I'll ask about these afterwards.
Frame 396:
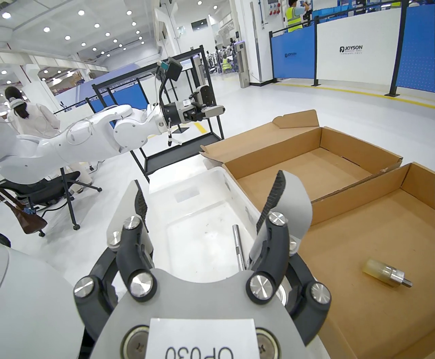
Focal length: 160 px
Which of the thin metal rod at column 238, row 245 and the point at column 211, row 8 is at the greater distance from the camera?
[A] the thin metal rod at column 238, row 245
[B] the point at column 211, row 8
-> B
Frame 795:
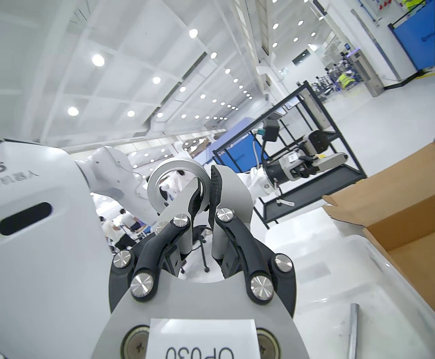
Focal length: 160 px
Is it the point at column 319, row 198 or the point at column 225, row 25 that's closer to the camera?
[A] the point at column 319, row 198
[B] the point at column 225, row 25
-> A
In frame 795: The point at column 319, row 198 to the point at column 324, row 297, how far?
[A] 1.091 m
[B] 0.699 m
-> A
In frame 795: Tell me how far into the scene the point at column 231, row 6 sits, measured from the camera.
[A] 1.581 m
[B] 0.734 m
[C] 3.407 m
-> C
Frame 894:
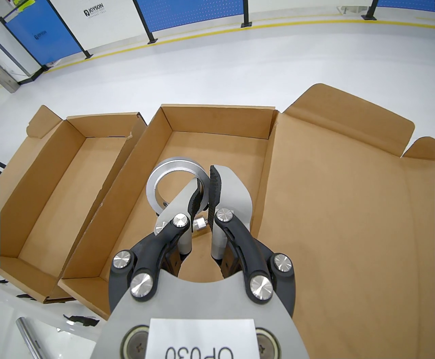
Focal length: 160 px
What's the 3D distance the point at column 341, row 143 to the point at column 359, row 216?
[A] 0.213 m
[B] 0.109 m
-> B
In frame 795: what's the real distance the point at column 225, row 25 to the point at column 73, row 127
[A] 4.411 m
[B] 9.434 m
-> A
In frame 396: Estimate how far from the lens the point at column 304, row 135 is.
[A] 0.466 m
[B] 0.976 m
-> A
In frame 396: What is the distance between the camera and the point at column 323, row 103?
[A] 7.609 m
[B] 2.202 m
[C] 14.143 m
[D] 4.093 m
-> B
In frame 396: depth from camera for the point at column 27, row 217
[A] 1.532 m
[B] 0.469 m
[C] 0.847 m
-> A
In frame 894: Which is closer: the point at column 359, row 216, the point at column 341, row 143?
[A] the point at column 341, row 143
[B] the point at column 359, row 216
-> B
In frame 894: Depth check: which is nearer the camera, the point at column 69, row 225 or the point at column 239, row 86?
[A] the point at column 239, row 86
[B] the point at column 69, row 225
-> B
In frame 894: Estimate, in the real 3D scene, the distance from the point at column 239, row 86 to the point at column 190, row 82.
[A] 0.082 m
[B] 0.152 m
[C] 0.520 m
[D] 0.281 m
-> C
